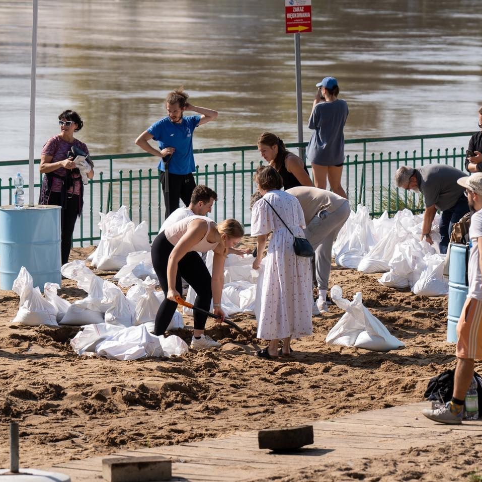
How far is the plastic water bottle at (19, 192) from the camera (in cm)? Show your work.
Edges: (19, 172), (18, 208)
Real size ≈ 33.4 cm
Size in the image = sqrt((19 - 18)^2 + (208 - 172)^2) = 36 px
Focal length ≈ 2330 px
Distance from the camera = focal length * real size / size in the image = 2330 * 33.4 / 36 = 2161.7 cm
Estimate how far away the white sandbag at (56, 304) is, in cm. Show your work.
Edges: (45, 283), (62, 317)
Real size ≈ 32.7 cm
Size in the image = sqrt((62 - 45)^2 + (317 - 283)^2) = 38 px
Distance from the camera = focal length * real size / size in the image = 2330 * 32.7 / 38 = 2005.0 cm
